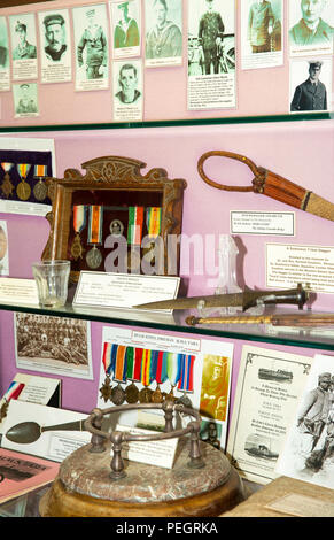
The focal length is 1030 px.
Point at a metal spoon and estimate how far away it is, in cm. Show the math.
Location: (37, 430)
Edges: (6, 436), (83, 424)
Apparent span = √((83 - 6)² + (436 - 424)²) = 78 px
Physical span ≈ 16.7 cm
Distance from the camera = focal length · physical span / apparent span = 1030 · 16.7 / 78 = 220.5 cm
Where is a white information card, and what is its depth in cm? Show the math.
Location: (123, 290)
Edges: (76, 291), (178, 287)
Apparent span = √((178 - 76)² + (291 - 287)²) = 102 px
Physical span ≈ 20.2 cm
Distance from the camera = focal length · physical span / apparent span = 1030 · 20.2 / 102 = 204.0 cm
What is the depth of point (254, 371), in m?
1.999
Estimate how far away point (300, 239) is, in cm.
196.7
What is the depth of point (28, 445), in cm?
220.2
